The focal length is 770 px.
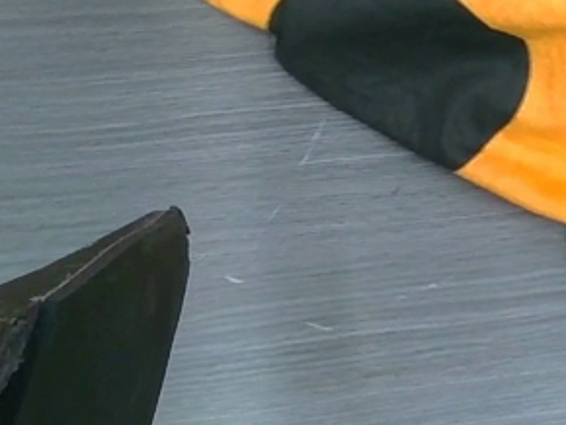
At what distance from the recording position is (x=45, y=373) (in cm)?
10.3

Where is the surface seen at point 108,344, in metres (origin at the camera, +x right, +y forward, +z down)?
(-0.025, 0.121, 0.019)

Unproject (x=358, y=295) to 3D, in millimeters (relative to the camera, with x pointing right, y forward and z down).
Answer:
(38, 385, 41)

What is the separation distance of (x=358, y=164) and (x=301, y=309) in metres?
0.080

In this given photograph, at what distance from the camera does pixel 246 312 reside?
0.385 meters

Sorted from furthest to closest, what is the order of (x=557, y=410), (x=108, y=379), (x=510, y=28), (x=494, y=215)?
(x=494, y=215) → (x=557, y=410) → (x=510, y=28) → (x=108, y=379)

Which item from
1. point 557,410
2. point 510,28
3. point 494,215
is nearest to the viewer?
point 510,28

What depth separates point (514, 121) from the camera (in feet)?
1.177

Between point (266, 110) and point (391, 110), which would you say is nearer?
point (391, 110)

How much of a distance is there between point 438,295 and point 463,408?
0.055m

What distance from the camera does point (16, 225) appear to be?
0.403 meters

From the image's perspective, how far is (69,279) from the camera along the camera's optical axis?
0.372ft

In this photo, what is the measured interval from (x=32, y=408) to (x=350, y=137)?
319 mm

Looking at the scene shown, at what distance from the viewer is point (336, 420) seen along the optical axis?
371 mm

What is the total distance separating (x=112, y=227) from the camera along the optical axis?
0.400 metres

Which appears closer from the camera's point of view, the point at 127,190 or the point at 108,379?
the point at 108,379

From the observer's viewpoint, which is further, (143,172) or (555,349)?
(143,172)

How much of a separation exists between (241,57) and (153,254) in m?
0.296

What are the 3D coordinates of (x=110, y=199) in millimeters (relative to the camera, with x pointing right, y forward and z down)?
(-85, 403, -7)

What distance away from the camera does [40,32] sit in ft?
1.409

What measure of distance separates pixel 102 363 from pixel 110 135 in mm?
306

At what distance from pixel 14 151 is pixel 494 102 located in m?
0.243

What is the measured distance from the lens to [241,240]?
1.295ft
